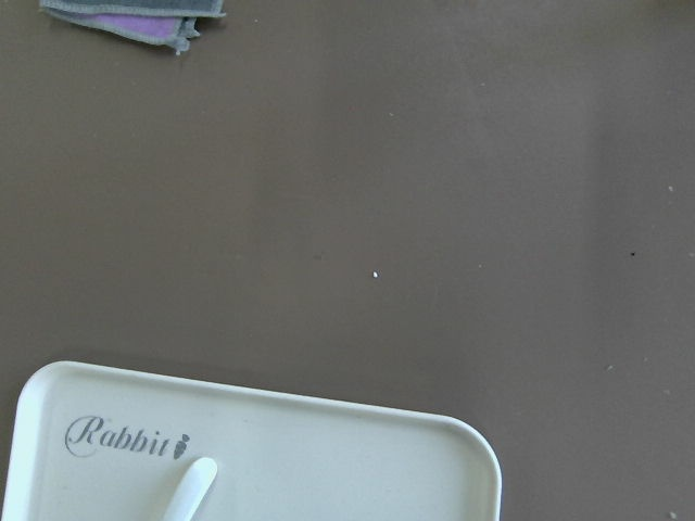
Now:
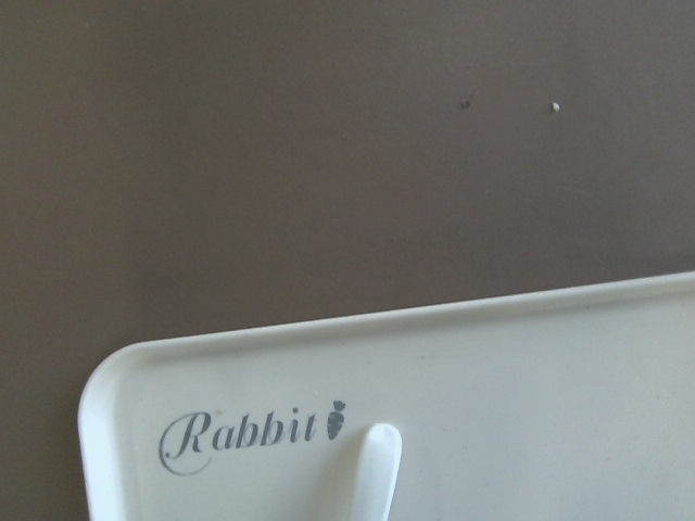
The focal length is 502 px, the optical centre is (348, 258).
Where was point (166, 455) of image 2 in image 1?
[69, 439]
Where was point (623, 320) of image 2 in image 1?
[379, 433]
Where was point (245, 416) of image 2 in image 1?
[125, 427]
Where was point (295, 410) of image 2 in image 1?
[157, 433]
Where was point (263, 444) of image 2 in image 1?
[131, 450]
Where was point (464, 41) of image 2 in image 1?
[329, 215]
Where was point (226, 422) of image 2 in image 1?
[112, 428]
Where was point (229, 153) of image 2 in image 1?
[162, 248]
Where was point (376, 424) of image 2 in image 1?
[203, 457]
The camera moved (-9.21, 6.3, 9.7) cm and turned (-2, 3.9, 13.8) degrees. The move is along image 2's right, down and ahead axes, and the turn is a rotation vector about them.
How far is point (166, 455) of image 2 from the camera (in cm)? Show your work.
Same point in image 1: (69, 439)
Lens distortion: small
Corrected for the turn = (69, 439) rotated by (2, -3.9, -13.8) degrees = (79, 493)
Parallax in x = 79 - 166 = -87 px
Pixels from centre = 79 - 348 = -269 px
Depth = (focal length × move right - pixels from centre × move ahead) / parallax = (502 × (-9.21) - (-269) × 9.7) / (-87) = (-4623.42 - (-2609.3)) / (-87) = -2014.12 / (-87) = 23.2 cm
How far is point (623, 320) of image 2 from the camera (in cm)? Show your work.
Same point in image 1: (379, 433)
Lens distortion: small
Corrected for the turn = (379, 433) rotated by (2, -3.9, -13.8) degrees = (383, 405)
Parallax in x = 383 - 623 = -240 px
Pixels from centre = 383 - 348 = 35 px
Depth = (focal length × move right - pixels from centre × move ahead) / parallax = (502 × (-9.21) - 35 × 9.7) / (-240) = (-4623.42 - 339.5) / (-240) = -4962.92 / (-240) = 20.7 cm
